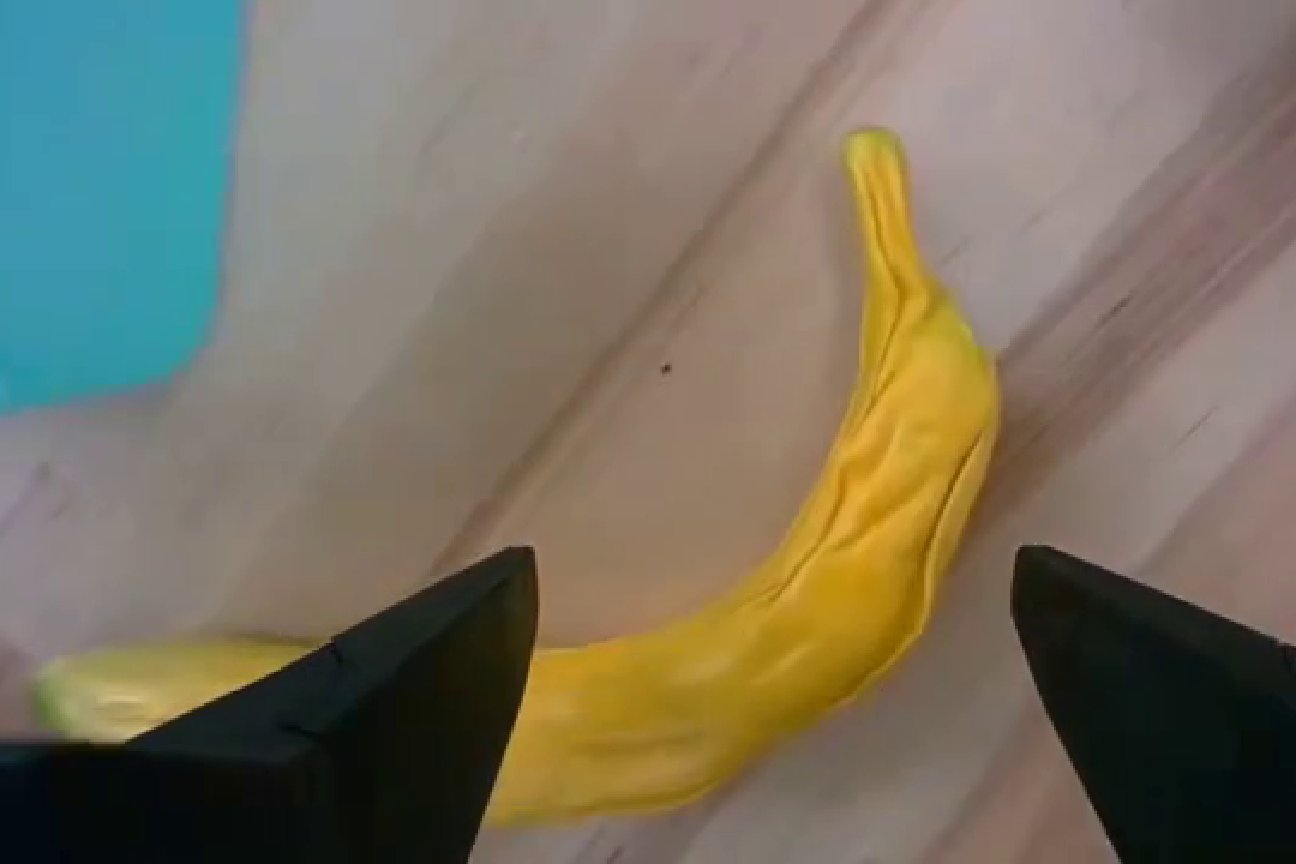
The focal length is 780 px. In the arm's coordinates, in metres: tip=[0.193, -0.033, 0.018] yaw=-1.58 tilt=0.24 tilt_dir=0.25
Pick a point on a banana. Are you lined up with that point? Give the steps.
Banana: pixel (658, 706)
Going straight down, the gripper lands at: (780, 558)
Gap right in the picture ≈ -0.018 m
Gap up in the picture ≈ -0.022 m
Picture right, in the arm's axes = (cos(yaw), sin(yaw)) = (cos(-1.58), sin(-1.58)) = (-0.009, -1.000)
Picture up, in the arm's axes = (-sin(yaw), cos(yaw)) = (1.000, -0.009)
Move = gap right × picture right + gap up × picture up = -0.018 × (-0.009, -1.000) + (-0.022) × (1.000, -0.009) = (-0.022, 0.018) m
Goal = tip + move = (0.193, -0.033) + (-0.022, 0.018) = (0.171, -0.015) m
Distance to move = √((-0.022)² + 0.018²) = 0.028 m
Lined up (within 0.02 m)? 0.028 ≥ 0.02, so no
